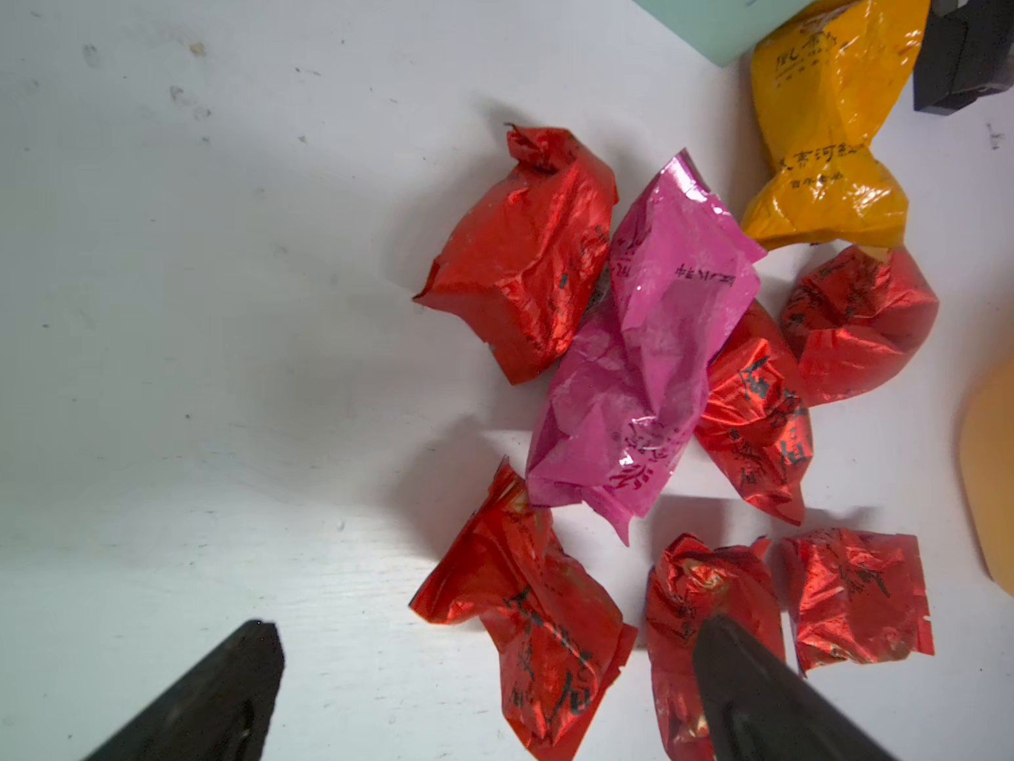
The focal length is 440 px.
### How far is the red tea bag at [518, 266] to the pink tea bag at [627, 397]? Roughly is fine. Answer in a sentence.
I'd say 2 inches.

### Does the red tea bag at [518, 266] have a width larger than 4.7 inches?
No.

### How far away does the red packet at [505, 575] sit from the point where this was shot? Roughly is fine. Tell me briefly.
About 5 inches.

